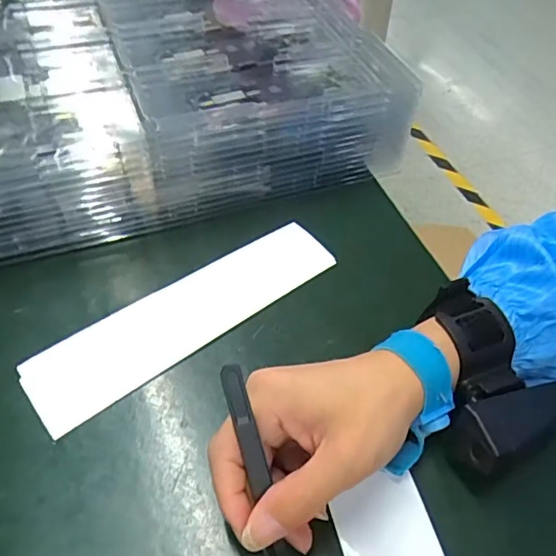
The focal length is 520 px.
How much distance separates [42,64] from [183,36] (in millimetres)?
118

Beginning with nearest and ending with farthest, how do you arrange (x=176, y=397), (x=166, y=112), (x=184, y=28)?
(x=176, y=397) → (x=166, y=112) → (x=184, y=28)

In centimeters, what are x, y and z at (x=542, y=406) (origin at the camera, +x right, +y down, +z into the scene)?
(14.1, 6.8, 27.1)

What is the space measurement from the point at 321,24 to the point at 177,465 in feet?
1.306

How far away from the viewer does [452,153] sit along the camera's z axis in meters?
1.610

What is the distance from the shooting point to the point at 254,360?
32.9 cm

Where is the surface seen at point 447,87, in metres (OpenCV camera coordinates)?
(0.614, -0.688, 1.907)

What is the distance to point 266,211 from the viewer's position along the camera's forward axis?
415 mm

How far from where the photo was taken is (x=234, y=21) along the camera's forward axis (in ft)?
1.571

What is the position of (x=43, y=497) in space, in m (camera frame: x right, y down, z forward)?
(-0.124, 0.116, 0.272)

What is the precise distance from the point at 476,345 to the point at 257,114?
232 mm

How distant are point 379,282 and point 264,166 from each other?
0.123 meters

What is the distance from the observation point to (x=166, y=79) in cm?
40.3

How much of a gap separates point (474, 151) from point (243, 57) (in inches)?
54.74

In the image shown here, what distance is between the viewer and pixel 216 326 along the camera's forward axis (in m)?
0.340

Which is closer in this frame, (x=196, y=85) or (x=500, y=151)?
(x=196, y=85)

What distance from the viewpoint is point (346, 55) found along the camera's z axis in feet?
1.462

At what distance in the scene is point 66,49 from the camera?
42.6 centimetres

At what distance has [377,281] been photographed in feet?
1.244

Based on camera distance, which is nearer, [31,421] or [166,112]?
[31,421]

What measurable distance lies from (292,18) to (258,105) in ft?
0.455

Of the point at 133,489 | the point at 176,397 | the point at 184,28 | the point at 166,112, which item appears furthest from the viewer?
the point at 184,28
